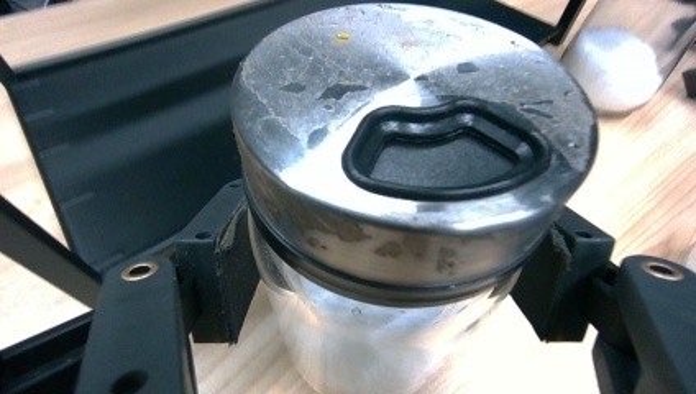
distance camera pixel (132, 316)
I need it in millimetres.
58mm
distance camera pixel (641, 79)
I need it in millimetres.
246mm
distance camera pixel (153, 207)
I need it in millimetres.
200mm
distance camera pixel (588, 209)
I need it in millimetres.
215mm
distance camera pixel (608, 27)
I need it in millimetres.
247mm
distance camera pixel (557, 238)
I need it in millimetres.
80mm
